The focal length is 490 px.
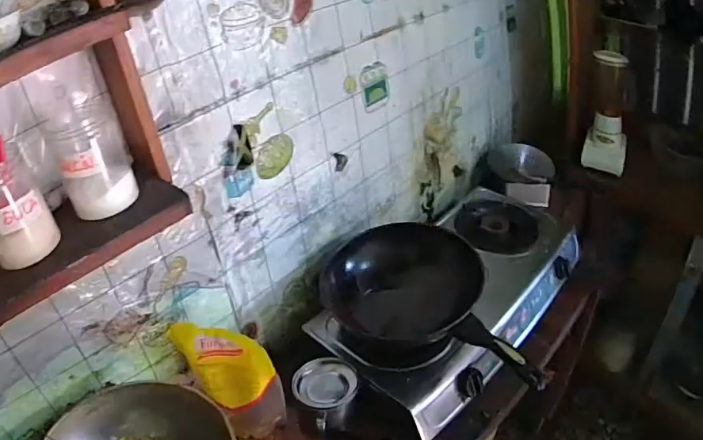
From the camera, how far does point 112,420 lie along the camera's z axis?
0.694 meters

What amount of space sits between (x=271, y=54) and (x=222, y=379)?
581 mm

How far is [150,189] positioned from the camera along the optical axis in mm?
577

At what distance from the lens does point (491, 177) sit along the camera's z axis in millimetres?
1433

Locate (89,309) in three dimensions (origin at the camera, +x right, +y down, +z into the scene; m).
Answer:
(-0.409, 0.143, 0.680)

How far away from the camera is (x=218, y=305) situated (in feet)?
2.901

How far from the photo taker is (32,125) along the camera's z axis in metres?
0.526

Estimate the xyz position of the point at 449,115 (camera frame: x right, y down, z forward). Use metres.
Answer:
(0.280, -0.278, 1.299)

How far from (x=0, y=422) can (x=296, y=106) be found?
78.2 cm

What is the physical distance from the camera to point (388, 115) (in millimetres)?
1102

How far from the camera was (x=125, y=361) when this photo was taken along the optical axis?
0.765 metres

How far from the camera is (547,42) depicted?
1.762 metres

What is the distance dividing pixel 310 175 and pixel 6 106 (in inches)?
23.20

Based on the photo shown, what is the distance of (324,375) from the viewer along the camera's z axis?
0.889 m

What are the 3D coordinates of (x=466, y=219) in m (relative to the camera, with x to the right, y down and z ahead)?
(0.305, -0.004, 1.252)
